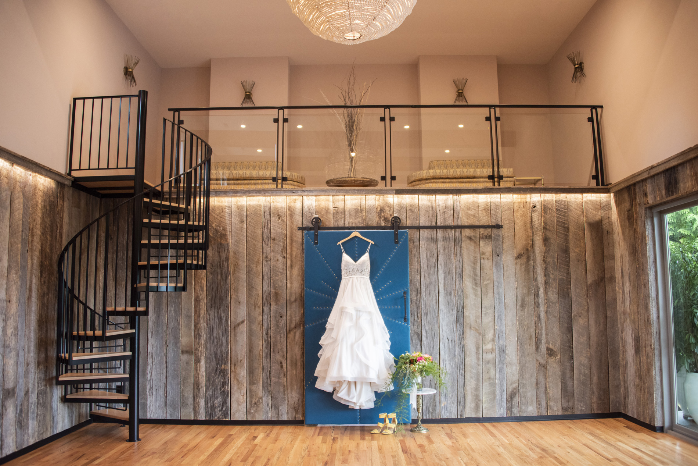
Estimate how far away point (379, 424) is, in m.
4.457
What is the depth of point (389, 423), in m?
4.480
